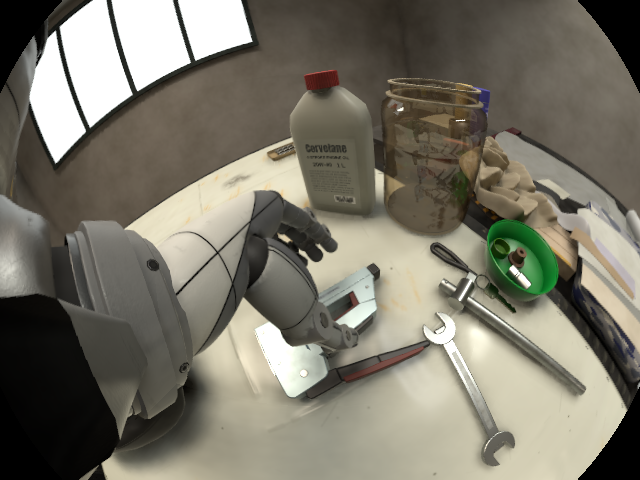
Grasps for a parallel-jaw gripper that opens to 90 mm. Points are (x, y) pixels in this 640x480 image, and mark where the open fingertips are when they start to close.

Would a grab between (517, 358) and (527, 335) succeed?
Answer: Yes

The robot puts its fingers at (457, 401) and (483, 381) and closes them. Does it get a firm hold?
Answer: Yes

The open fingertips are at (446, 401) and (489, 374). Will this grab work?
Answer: Yes

